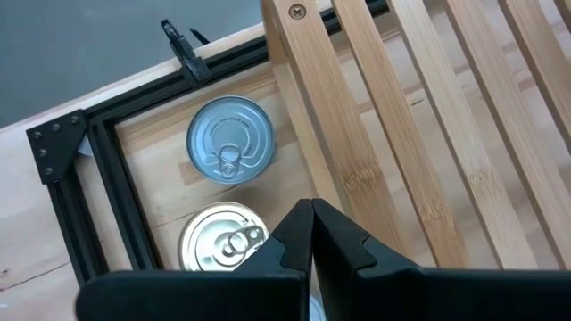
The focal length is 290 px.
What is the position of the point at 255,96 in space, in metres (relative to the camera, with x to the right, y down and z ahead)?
(-0.034, -0.072, 0.314)

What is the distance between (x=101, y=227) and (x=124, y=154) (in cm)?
8.0

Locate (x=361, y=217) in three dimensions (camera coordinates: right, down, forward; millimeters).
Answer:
(33, 24, 126)

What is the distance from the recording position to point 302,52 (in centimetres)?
13.5

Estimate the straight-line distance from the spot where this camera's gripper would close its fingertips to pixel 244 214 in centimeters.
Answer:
16.3

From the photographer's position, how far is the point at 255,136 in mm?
283

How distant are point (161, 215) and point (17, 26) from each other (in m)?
1.559

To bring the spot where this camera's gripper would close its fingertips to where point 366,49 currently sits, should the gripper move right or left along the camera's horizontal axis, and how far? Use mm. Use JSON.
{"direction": "right", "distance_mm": 29}

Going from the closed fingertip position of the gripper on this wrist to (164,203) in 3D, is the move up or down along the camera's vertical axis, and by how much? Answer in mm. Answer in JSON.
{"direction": "down", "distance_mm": 24}

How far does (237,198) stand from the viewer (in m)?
0.304

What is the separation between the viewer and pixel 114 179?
0.294 m

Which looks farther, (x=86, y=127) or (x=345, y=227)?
(x=86, y=127)

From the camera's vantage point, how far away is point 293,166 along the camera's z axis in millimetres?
306

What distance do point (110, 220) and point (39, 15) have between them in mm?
1494

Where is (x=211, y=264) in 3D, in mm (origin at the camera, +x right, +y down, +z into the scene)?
(-68, 90, 256)

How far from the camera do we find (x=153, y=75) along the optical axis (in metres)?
0.310

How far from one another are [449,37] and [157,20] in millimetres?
1283

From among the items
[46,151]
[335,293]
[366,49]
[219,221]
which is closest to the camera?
[335,293]

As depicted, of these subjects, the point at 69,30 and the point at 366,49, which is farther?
the point at 69,30

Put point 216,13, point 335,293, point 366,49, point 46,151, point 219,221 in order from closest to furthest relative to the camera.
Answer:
point 335,293 → point 366,49 → point 219,221 → point 46,151 → point 216,13

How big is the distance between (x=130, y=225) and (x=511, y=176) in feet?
1.283

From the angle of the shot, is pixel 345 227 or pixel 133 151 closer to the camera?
pixel 345 227

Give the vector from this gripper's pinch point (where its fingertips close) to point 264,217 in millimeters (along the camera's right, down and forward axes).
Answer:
(-34, 37, 192)

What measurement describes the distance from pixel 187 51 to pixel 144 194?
158 millimetres

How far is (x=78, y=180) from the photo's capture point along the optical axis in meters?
0.305

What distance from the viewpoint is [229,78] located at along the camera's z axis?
0.317 metres

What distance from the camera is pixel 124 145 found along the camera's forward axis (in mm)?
313
